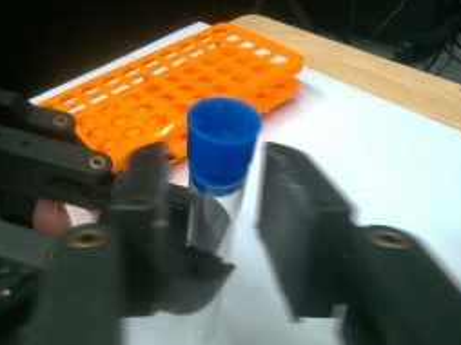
Which way must the blue cap at pixel (222, 118) move to reach the orange rack at pixel (129, 106), left or right? Return JSON. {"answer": "left"}
The blue cap at pixel (222, 118) doesn't move, so does the orange rack at pixel (129, 106) have to travel farther from the camera or closer to the camera to get to it? Return JSON. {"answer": "closer"}
